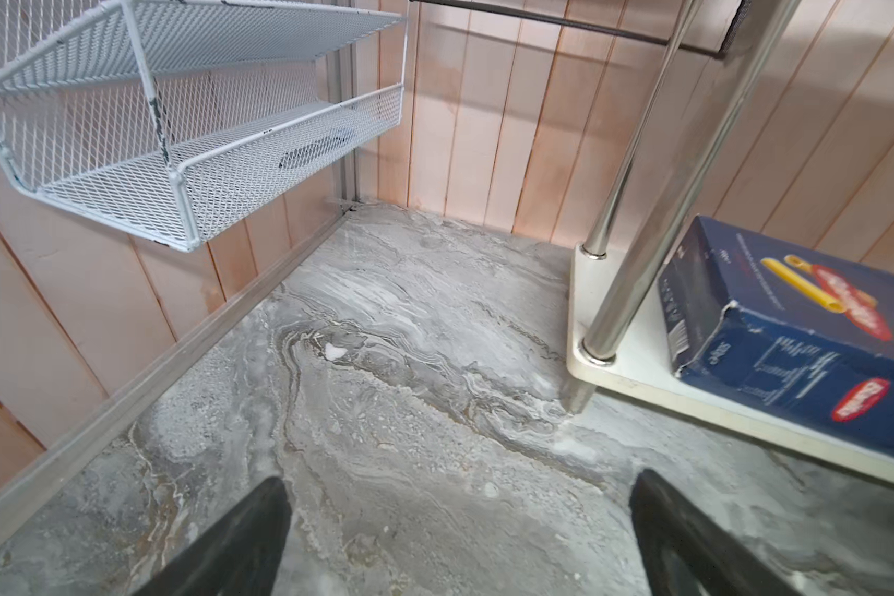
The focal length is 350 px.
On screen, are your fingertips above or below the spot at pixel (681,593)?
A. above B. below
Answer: A
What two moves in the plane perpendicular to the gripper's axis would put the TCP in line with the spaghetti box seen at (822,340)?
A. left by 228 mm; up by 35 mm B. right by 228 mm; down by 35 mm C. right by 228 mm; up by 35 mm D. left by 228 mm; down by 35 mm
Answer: B
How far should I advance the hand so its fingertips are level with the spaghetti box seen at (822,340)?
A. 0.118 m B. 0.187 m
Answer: A
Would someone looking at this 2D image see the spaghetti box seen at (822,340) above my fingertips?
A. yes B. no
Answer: A
